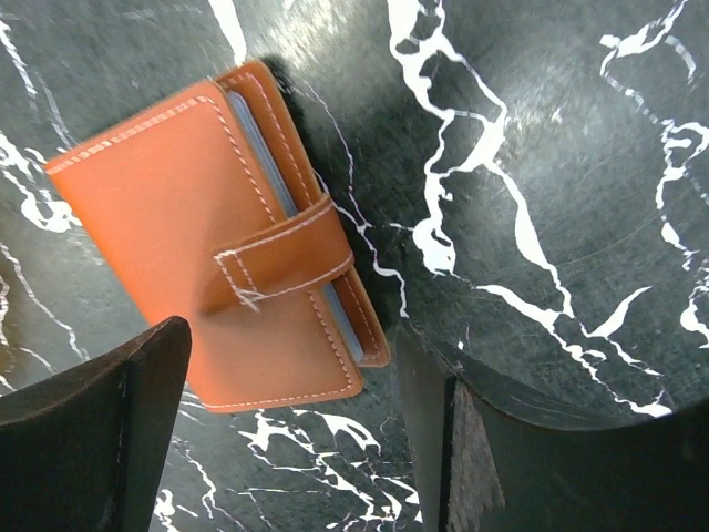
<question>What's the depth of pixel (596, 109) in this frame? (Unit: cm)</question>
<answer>about 13.6cm</answer>
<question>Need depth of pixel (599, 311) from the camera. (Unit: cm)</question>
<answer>about 16.4cm</answer>
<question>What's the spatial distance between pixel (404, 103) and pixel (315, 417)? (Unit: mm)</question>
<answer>about 127mm</answer>
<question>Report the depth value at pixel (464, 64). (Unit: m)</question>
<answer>about 0.133m</answer>
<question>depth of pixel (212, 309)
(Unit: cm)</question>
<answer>about 14.9cm</answer>
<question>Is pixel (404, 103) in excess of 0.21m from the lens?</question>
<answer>no</answer>
